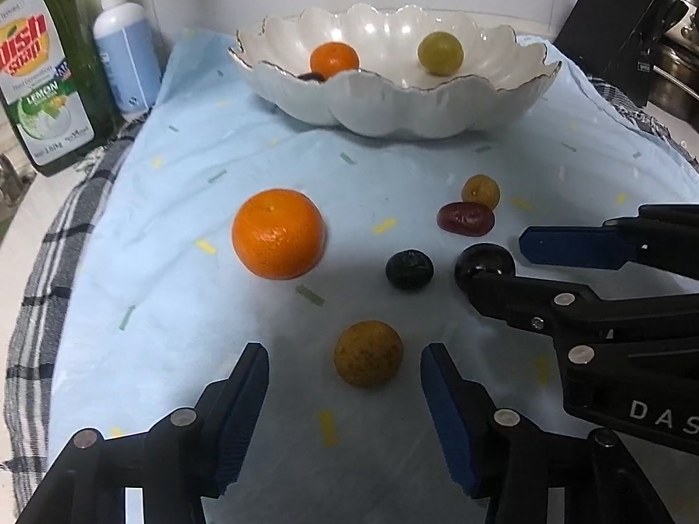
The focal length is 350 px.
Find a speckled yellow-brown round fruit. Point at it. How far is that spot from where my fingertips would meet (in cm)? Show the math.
Where the fingertips would meet: at (343, 352), depth ≈ 13.1 cm
Speckled yellow-brown round fruit: at (369, 347), depth ≈ 12.8 cm
Forward = object depth - fingertip depth = 12.8 - 13.1 = -0.3 cm
Right of the fingertips ≈ 0.9 cm
Down from the fingertips ≈ -0.2 cm
Distance = √(forward² + right² + down²) = √((-0.3)² + 0.9² + (-0.2)²) = 1.0 cm
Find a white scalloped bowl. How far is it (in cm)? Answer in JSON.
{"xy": [391, 97], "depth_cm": 18.3}
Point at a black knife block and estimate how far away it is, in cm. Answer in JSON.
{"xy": [592, 32], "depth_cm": 33.8}
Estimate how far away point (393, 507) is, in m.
0.10
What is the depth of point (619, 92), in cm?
34.0
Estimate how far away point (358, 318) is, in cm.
15.6
